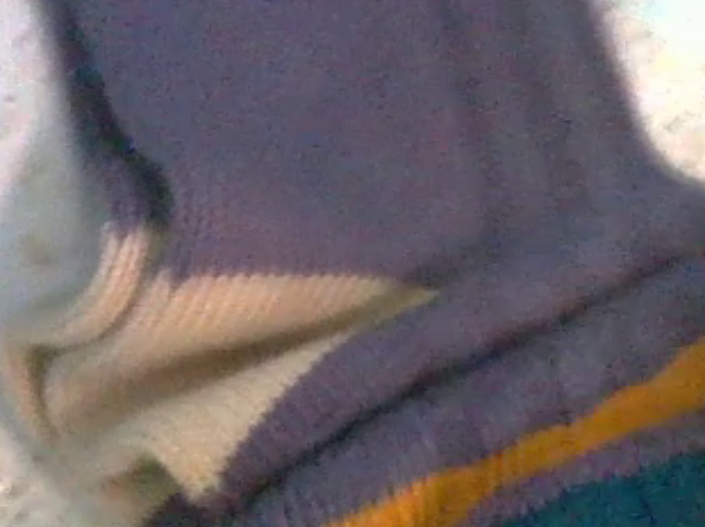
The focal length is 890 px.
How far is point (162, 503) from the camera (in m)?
0.10
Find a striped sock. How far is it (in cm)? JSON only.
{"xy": [417, 319], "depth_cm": 10.5}
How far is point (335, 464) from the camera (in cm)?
9.3
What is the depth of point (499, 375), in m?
0.10
